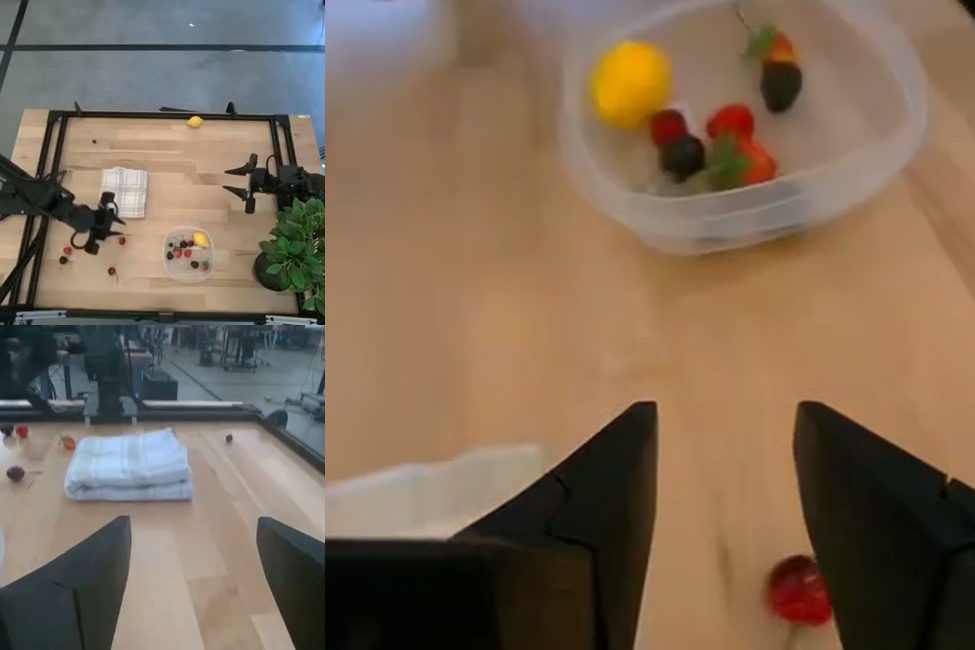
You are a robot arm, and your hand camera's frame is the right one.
Lining the jaws up with the loose red berry at (x=798, y=591) requires a translation of 0.036 m right and 0.098 m down.
The remaining forward travel before the fingers are even with the loose red berry at (x=798, y=591) is 0.063 m.
